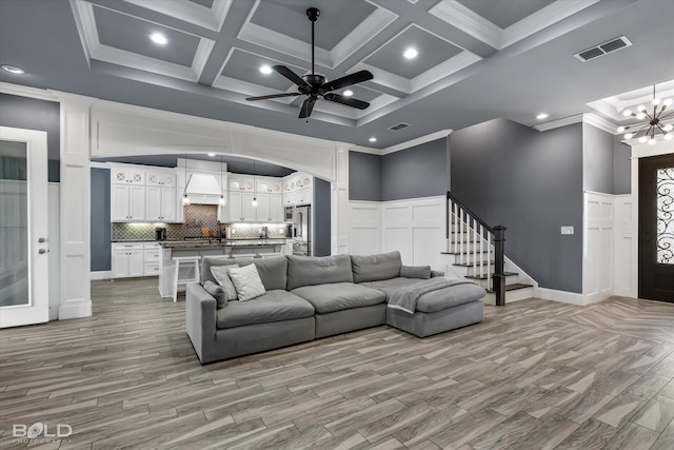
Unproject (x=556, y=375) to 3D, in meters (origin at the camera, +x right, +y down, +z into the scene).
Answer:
(1.88, 1.29, 2.69)

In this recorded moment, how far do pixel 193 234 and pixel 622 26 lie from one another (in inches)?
366

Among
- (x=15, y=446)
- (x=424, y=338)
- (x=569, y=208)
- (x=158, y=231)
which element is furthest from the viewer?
(x=158, y=231)

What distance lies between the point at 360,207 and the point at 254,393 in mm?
4949

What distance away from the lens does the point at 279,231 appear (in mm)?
10383

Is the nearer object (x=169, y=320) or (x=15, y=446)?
(x=15, y=446)

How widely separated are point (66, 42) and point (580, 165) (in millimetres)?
6876

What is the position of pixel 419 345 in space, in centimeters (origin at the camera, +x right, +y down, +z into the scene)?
(88, 128, 336)

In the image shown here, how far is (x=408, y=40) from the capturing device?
11.1ft

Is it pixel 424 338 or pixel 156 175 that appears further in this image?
pixel 156 175

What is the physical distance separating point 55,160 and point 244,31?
10.4 ft

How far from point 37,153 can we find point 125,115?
115 centimetres

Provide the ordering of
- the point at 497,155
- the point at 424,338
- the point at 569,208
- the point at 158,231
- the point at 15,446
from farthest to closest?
the point at 158,231
the point at 497,155
the point at 569,208
the point at 424,338
the point at 15,446

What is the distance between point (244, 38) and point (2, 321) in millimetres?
4397

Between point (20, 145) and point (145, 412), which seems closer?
point (145, 412)

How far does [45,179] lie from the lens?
4016 millimetres

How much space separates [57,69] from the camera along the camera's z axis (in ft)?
11.3

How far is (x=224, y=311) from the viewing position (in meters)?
3.04

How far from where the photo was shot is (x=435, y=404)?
2.26 metres

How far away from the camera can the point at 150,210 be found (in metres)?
8.23

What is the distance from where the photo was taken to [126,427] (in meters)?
2.00

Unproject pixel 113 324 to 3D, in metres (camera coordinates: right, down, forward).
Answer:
(-2.90, 1.28, 4.08)

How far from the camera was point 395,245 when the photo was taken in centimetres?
686
